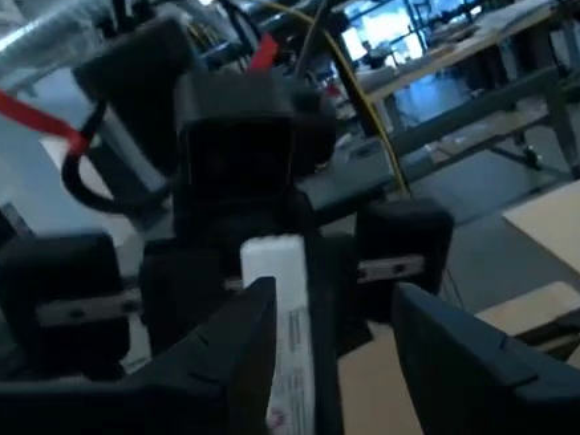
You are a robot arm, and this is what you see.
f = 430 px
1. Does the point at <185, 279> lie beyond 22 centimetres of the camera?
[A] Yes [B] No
B
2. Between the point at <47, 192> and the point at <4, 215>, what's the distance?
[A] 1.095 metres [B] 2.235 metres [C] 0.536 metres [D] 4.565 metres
D
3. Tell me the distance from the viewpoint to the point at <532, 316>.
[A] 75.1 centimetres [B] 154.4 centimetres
A
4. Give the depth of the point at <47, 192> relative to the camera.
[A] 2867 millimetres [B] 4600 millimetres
B
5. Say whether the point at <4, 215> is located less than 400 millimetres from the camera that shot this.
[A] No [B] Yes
A
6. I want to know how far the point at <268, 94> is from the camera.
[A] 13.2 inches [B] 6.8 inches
B
